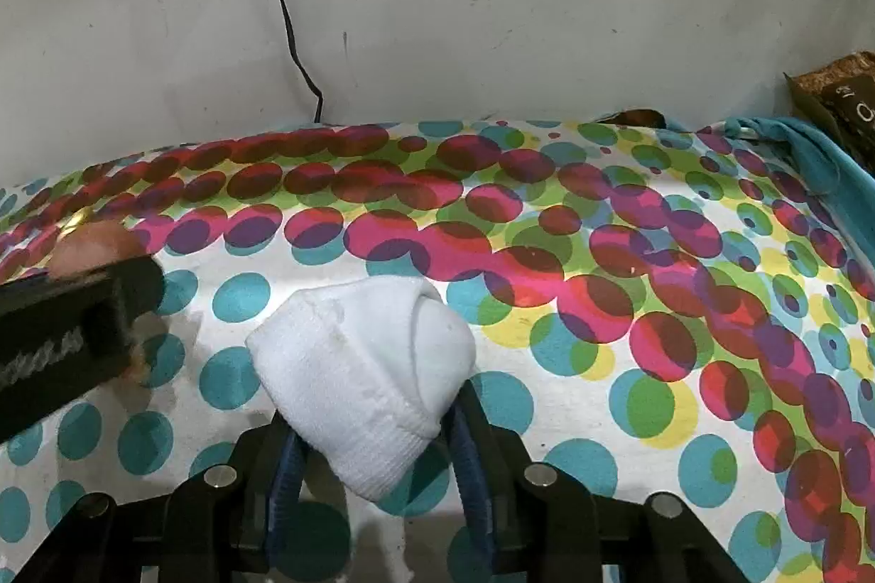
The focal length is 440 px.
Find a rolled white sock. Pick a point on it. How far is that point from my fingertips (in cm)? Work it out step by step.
Where the fingertips would meet: pixel (381, 401), depth ≈ 12.9 cm
Rolled white sock: pixel (372, 368), depth ≈ 8.7 cm
Ahead = object depth - fingertip depth = 8.7 - 12.9 = -4.2 cm
Right of the fingertips ≈ -0.2 cm
Down from the fingertips ≈ -1.9 cm
Straight-line distance = sqrt(ahead^2 + right^2 + down^2) = sqrt((-4.2)^2 + (-0.2)^2 + (-1.9)^2) = 4.6 cm
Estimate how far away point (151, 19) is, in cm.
19.0
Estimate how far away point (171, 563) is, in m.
0.052
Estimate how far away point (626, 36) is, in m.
0.181
